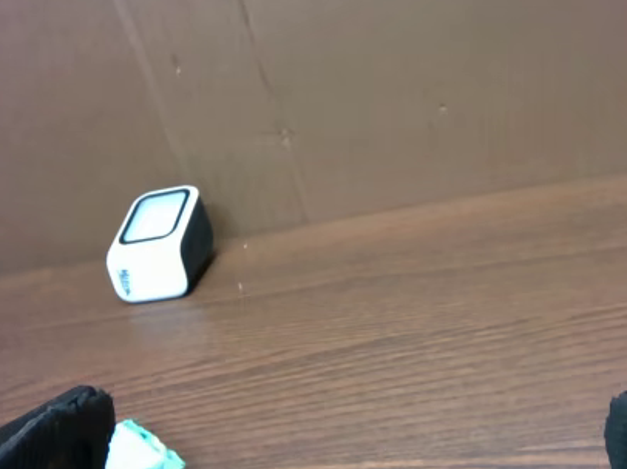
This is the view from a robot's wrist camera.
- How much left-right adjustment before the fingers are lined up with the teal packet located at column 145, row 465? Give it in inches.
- left 5.4 inches
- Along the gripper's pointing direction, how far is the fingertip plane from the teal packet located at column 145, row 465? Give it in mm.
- around 144 millimetres
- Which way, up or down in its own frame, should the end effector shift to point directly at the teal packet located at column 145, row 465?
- down
